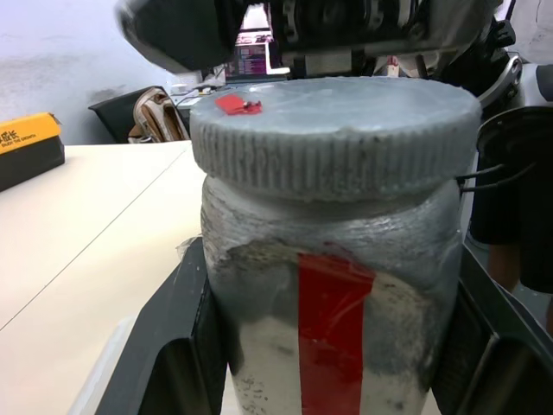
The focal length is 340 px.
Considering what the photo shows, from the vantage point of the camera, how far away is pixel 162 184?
0.535 meters

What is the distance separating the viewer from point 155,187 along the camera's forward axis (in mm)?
526

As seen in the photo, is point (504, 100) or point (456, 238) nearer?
point (456, 238)

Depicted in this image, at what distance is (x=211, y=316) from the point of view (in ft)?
0.213

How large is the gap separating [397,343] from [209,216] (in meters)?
0.041

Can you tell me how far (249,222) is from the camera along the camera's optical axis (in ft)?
0.187

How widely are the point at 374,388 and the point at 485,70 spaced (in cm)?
28.1

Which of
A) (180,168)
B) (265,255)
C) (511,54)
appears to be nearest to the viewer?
(265,255)

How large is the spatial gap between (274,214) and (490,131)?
0.992 feet

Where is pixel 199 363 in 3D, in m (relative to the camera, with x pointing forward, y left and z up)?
(0.061, 0.014, -0.028)

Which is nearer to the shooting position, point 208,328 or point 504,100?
point 208,328

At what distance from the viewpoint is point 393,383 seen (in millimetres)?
64

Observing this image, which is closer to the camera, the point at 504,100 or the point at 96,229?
the point at 504,100

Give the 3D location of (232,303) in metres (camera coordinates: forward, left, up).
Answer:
(0.063, 0.009, -0.018)

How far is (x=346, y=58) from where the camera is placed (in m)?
0.119

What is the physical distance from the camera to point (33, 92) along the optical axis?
861mm

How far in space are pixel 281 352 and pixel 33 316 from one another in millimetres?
326

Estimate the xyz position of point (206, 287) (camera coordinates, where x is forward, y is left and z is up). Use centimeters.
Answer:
(6.6, 1.4, -1.6)

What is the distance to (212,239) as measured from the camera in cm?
6.3

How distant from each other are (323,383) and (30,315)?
332 mm

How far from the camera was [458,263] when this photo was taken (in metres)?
0.063

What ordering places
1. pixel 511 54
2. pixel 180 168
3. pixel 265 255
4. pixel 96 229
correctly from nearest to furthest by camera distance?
1. pixel 265 255
2. pixel 511 54
3. pixel 96 229
4. pixel 180 168

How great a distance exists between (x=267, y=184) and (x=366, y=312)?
0.027 m
